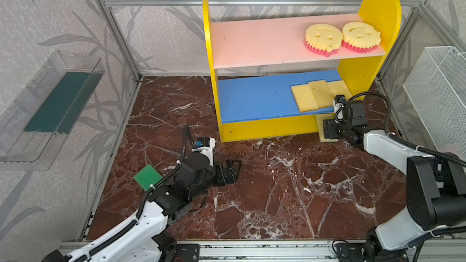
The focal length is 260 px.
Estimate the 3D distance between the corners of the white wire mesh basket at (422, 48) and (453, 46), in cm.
9.7
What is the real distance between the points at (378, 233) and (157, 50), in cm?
106.5
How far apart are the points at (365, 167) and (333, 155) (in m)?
0.12
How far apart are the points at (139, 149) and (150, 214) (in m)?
0.49
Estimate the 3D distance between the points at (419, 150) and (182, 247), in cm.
68.8
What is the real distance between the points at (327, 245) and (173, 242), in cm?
45.9
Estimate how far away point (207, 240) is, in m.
0.79
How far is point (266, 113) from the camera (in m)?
0.92
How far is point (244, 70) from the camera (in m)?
1.27
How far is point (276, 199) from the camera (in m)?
0.87
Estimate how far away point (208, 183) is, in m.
0.70
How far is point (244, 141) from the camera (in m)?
1.01
